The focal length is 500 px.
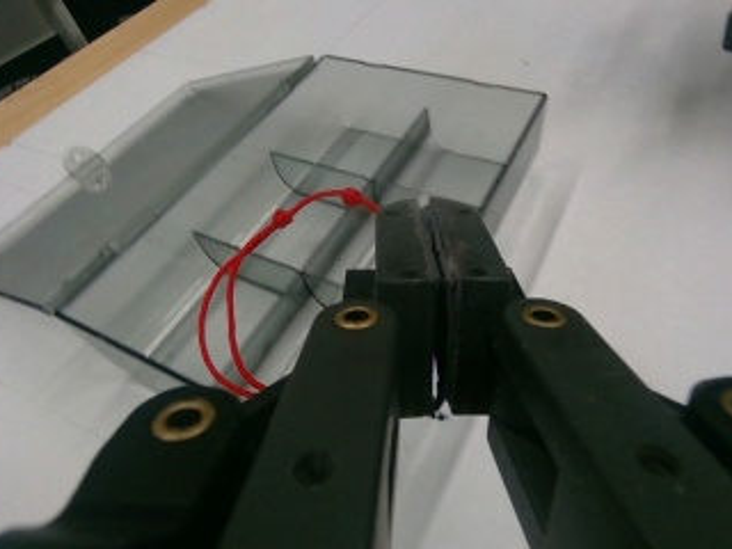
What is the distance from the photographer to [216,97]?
1.116 feet

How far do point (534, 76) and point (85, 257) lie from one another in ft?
0.91

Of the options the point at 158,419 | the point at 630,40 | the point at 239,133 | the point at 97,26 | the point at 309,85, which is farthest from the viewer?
the point at 97,26

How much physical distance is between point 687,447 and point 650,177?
229 millimetres

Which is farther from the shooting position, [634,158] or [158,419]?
[634,158]

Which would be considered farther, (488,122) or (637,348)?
(488,122)

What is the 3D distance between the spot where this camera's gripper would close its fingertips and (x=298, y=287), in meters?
0.10

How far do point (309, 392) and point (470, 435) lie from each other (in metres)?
0.13

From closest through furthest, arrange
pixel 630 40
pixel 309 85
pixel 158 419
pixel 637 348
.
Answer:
1. pixel 158 419
2. pixel 637 348
3. pixel 309 85
4. pixel 630 40

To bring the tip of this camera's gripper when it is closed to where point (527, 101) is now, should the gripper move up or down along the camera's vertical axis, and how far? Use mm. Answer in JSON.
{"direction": "up", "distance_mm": 76}

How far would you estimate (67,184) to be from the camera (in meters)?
0.30

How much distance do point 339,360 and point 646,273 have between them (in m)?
0.19

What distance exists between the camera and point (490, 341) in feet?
0.27

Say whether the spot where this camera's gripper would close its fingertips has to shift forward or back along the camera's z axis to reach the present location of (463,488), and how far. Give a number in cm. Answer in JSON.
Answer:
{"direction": "forward", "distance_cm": 5.8}

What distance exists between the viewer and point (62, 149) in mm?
327

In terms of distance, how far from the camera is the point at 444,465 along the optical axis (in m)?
0.17

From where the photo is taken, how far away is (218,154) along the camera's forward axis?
227 millimetres

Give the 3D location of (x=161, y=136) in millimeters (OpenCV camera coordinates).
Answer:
(-127, -87, 318)

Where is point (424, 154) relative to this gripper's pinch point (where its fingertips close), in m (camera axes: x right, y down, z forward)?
(0.021, -0.061, 0.161)

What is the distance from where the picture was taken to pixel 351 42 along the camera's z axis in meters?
0.36

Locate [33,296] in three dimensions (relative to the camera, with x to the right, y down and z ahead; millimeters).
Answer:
(-161, 11, 250)

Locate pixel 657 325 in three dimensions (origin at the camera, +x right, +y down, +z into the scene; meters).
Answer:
(0.117, 0.021, 0.190)

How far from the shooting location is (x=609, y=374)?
6.3cm

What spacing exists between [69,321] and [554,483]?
0.17 meters

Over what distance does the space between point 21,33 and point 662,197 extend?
5.927 ft

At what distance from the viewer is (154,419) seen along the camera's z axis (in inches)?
2.45

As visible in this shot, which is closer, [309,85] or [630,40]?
[309,85]
